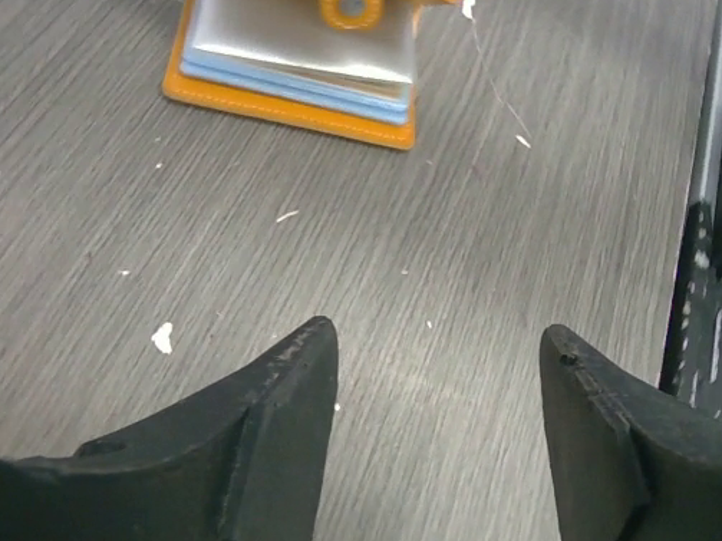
What is the distance between the camera and pixel (x=411, y=368), in mm? Digits only.
=> 237
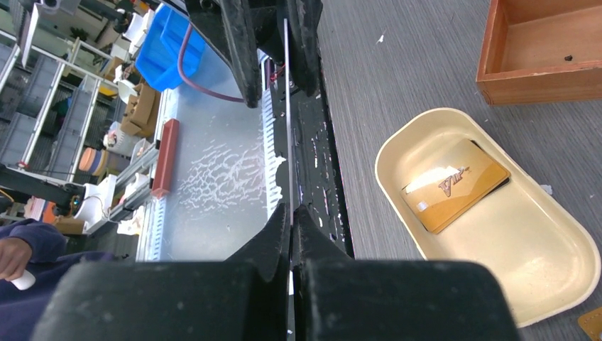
What is the distance between the camera and pixel (x=600, y=148), in mm? Digits only.
=> 236
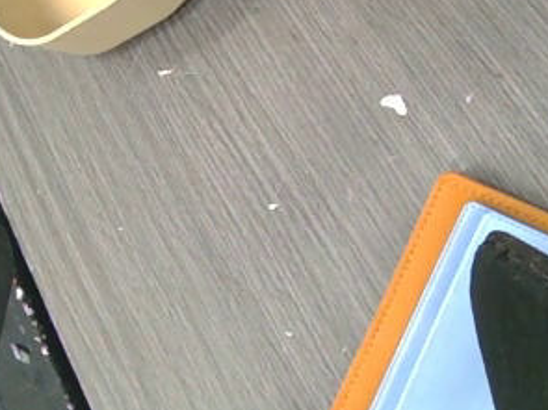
What is the distance between the camera and pixel (x=218, y=320), in mm? Digits only.
=> 330
